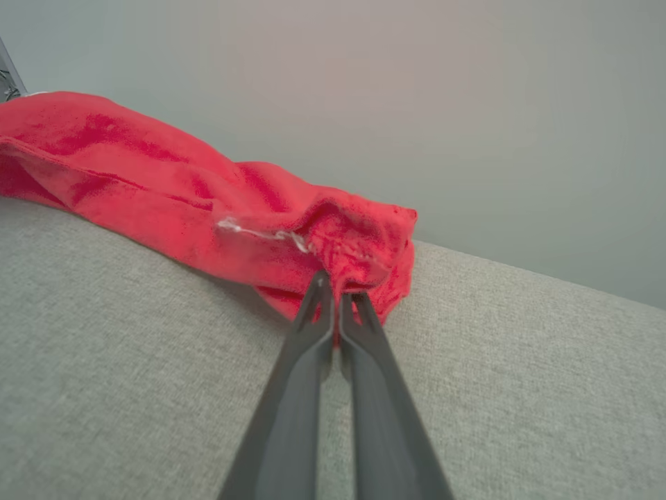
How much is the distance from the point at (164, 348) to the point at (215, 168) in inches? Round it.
4
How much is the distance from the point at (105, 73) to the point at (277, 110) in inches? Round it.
11
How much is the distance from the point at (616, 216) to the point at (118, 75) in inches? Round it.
25
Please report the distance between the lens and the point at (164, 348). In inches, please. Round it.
6
